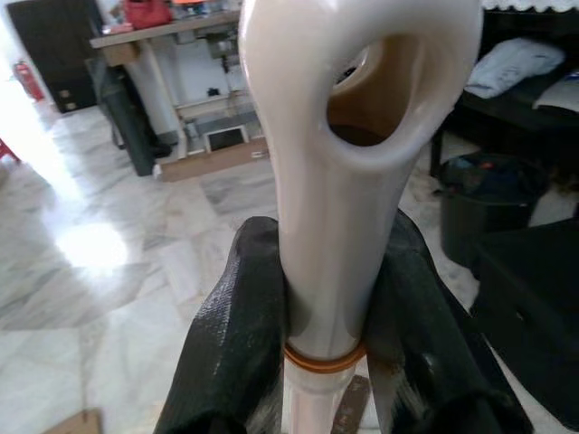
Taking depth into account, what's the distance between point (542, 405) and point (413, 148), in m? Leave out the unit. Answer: 1.009
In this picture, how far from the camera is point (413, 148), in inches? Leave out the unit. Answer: 2.4
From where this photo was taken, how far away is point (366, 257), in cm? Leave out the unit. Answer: 6.7
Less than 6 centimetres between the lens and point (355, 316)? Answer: no
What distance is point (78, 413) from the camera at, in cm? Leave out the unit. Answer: 91.6
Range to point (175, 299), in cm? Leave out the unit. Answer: 118.8
